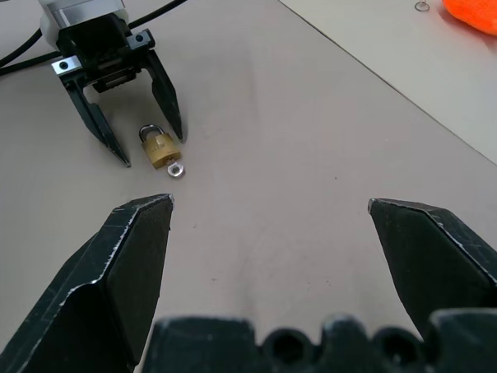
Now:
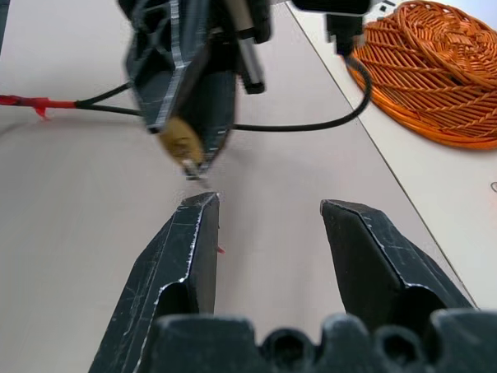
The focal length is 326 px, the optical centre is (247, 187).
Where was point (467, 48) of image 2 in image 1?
out of view
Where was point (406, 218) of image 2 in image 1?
[335, 63]
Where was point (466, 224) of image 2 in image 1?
[394, 48]
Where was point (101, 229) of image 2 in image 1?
[44, 172]
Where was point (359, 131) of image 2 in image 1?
[267, 2]
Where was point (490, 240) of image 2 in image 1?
[420, 54]
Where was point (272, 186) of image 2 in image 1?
[196, 79]
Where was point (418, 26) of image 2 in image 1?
out of view
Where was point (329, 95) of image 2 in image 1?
out of view
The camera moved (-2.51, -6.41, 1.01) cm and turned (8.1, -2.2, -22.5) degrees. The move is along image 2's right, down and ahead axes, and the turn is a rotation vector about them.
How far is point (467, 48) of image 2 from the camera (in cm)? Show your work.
Same point in image 1: out of view, so can't triangulate
Depth ≈ 42.8 cm
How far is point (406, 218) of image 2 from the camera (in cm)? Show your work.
Same point in image 1: (335, 63)
Lens distortion: small
Without the rotation = (335, 63) rotated by (-8.1, 2.2, 22.5) degrees = (376, 155)
Shift in y = 155 − 218 = -63 px
Pixels from centre = 155 − 187 = -32 px
Depth = (focal length × move down − pixels from centre × move ahead) ÷ shift = (326 × (-6.41) − (-32) × 1.01) ÷ (-63) = (-2089.66 − (-32.32)) ÷ (-63) = -2057.34 ÷ (-63) = 32.7 cm
